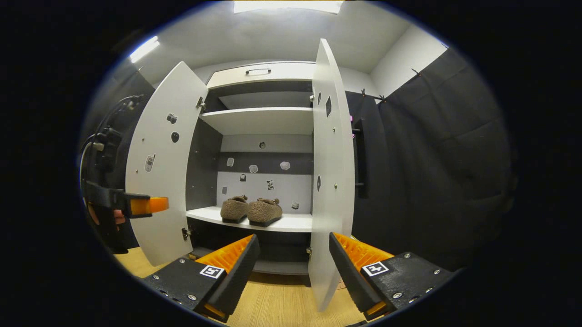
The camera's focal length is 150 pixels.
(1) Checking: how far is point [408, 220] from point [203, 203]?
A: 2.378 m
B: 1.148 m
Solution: B
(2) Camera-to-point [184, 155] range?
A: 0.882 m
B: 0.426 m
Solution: B
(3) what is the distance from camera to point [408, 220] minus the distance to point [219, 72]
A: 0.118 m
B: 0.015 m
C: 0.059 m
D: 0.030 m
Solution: A
